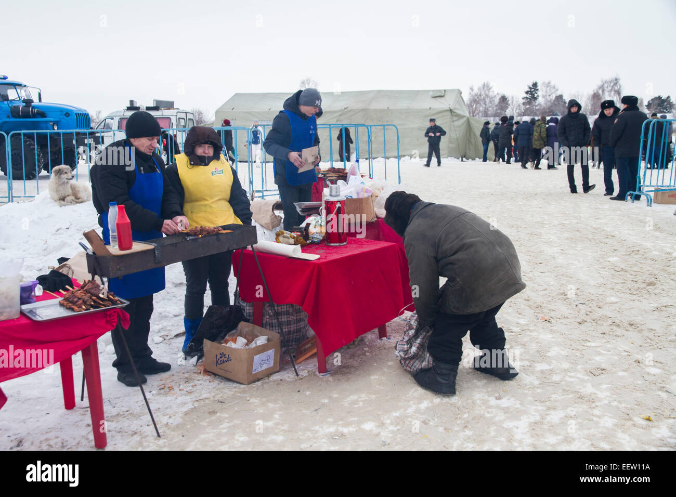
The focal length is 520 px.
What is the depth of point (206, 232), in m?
3.414
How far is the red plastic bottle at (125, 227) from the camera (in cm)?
292.6
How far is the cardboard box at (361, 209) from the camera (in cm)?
473.8
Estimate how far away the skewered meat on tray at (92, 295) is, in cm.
273.8
